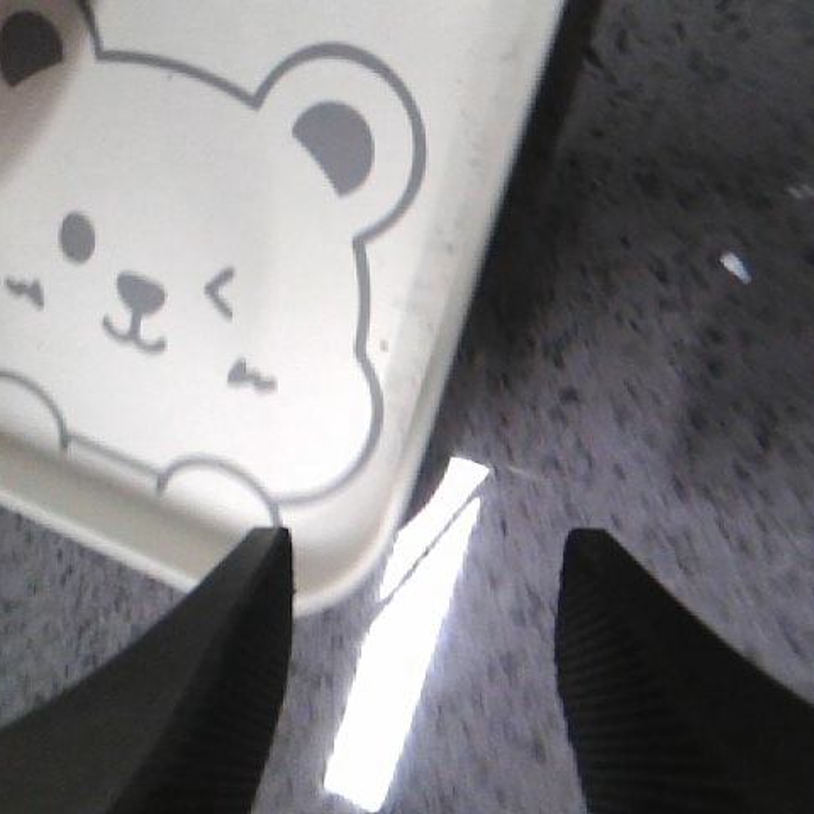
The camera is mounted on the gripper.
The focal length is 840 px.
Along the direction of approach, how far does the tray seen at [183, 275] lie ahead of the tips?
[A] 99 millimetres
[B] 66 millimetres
[B] 66 millimetres

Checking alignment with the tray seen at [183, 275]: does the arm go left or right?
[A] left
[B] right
[A] left

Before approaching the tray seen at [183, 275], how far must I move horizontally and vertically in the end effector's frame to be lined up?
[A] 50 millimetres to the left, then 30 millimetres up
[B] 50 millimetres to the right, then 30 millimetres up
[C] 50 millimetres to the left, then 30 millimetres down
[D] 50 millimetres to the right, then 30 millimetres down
[A] 50 millimetres to the left, then 30 millimetres up

